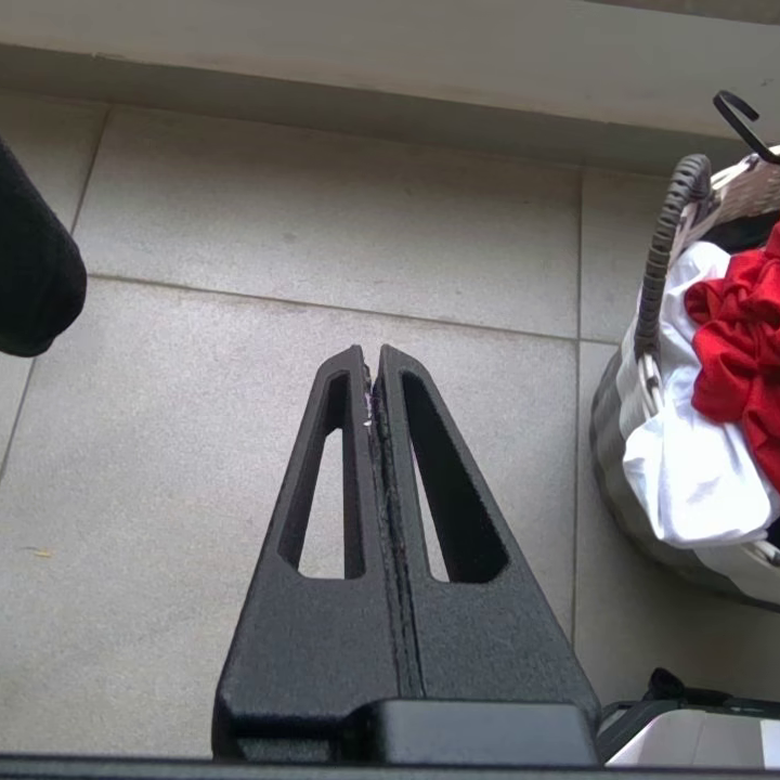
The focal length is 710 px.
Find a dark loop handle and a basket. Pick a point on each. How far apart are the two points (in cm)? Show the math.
Dark loop handle: pixel (689, 187), depth ≈ 42.0 cm
Basket: pixel (746, 570), depth ≈ 47.1 cm
Gap in the image plane ≈ 24.9 cm
Depth gap = 47.1 - 42.0 = 5.1 cm
Total distance = sqrt(gap in the image plane^2 + depth gap^2) = sqrt(24.9^2 + 5.1^2) = 25.4 cm
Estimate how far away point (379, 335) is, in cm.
83.3
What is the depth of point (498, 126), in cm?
87.6
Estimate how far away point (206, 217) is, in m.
0.882
